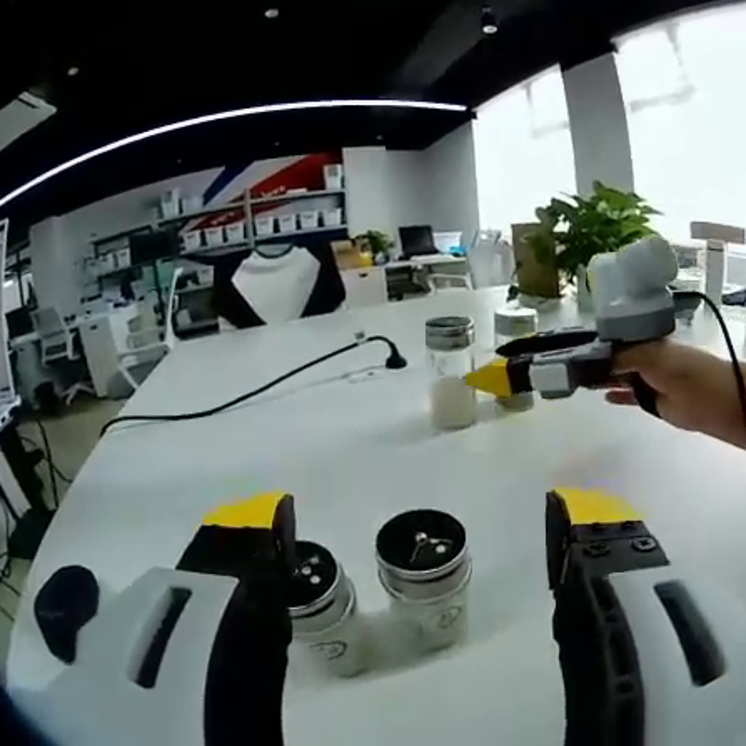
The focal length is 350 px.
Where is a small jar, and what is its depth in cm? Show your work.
Position in the image: (451, 336)
Edges: (449, 318), (453, 428)
Apparent size = sqrt((453 - 449)^2 + (428 - 318)^2) = 110 px
True size: about 12.6 cm
Distance = focal length * true size / apparent size = 350 * 12.6 / 110 = 40.1 cm
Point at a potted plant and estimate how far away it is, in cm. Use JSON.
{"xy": [596, 224], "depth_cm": 81.5}
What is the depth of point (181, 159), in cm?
366.9
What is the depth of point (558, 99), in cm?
254.0
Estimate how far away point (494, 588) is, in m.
0.191
